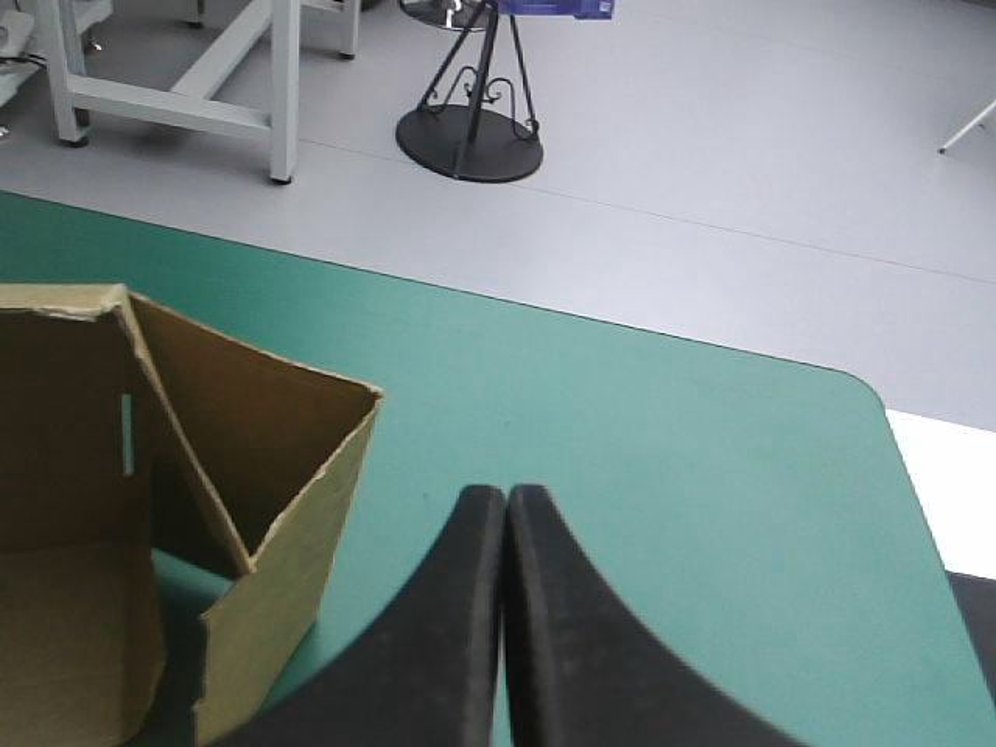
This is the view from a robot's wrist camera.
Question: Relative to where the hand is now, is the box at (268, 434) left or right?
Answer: Looks like left.

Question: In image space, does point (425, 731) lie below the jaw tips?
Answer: Yes.

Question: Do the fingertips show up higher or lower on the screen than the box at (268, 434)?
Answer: In the 2D image, the fingertips appear lower than the box at (268, 434).

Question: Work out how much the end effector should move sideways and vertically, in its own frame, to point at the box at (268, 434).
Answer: You'd move 108 mm to the left and 97 mm down.

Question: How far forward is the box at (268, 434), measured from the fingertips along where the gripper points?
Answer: Approx. 217 mm.

